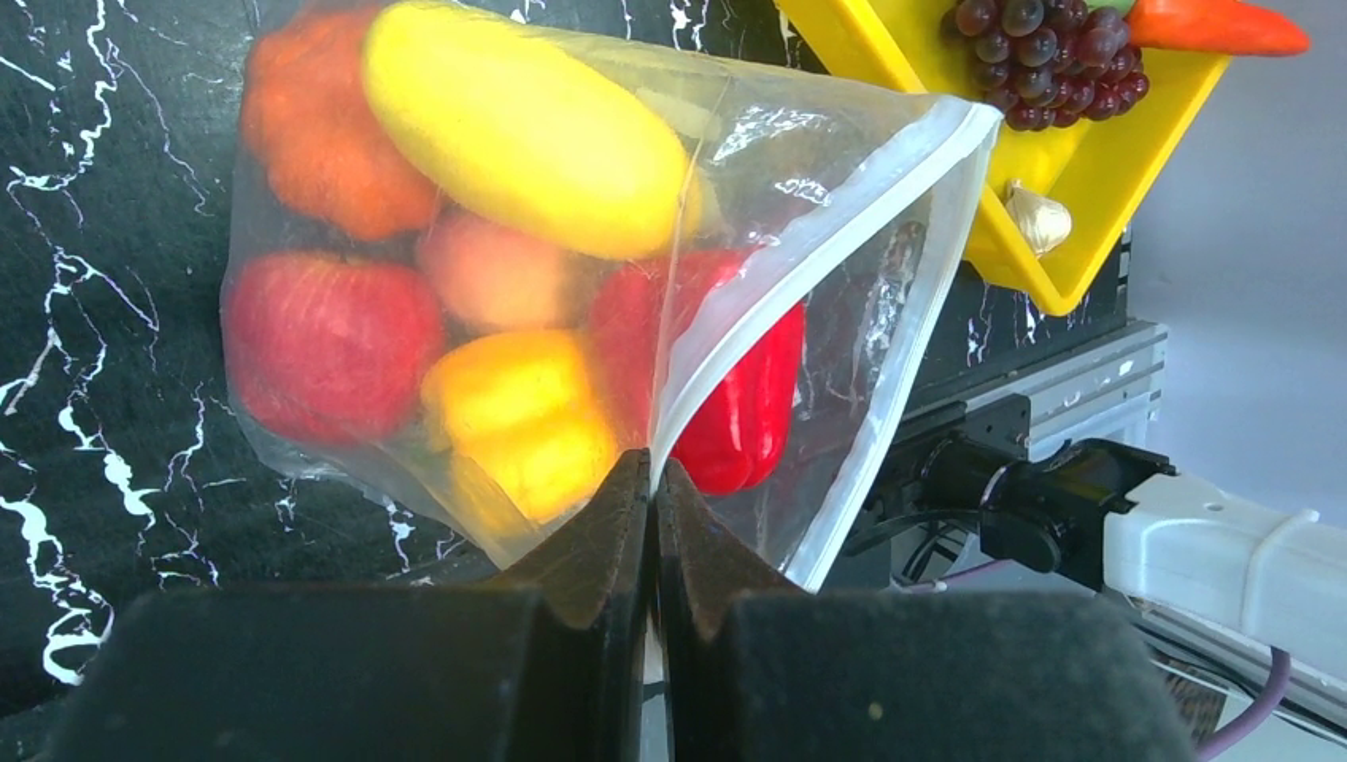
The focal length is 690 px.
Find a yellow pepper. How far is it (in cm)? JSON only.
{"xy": [517, 419], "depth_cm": 20.9}
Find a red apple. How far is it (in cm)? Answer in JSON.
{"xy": [334, 332], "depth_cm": 22.9}
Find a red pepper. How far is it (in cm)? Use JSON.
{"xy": [731, 443], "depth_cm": 23.3}
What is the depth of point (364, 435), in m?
0.24
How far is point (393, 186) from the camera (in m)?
0.22
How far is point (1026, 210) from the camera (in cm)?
45.3
